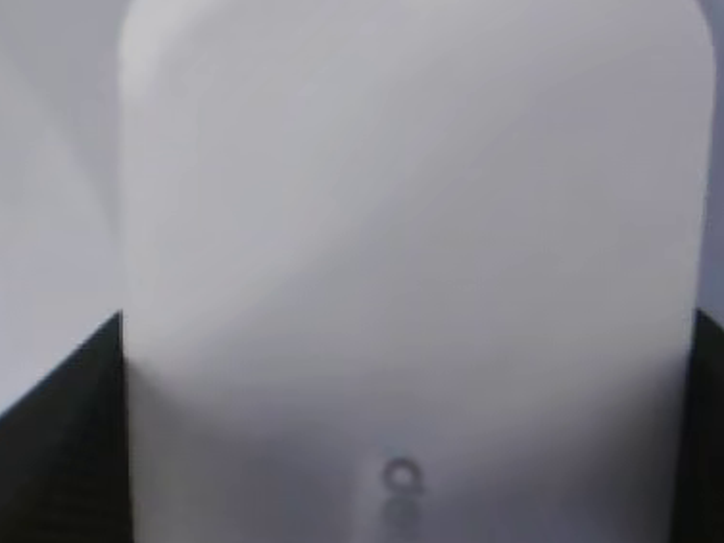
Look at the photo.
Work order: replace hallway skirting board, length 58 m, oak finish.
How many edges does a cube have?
A cube has twelve edges.

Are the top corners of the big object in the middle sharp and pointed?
No, they're rounded.

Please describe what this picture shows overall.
A smooth, pale object with rounded top corners fills most of the blurry view, with a small ring-like mark near the bottom. Dark areas show on either side of it low down, and the background above them is light grey. It is too close and out of focus to say for sure what the object is.

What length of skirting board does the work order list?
The work order lists 58 m of skirting board.

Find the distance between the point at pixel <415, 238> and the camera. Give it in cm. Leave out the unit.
9.9

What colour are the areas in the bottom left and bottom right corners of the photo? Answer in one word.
Black

